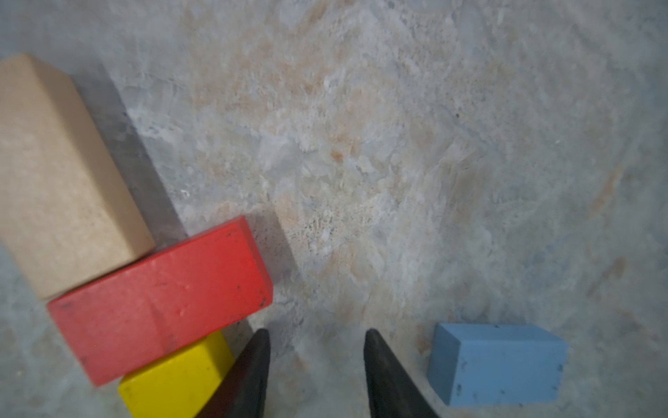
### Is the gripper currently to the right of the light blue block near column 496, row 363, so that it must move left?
no

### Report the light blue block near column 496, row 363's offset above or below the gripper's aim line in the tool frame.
down by 1.7 centimetres

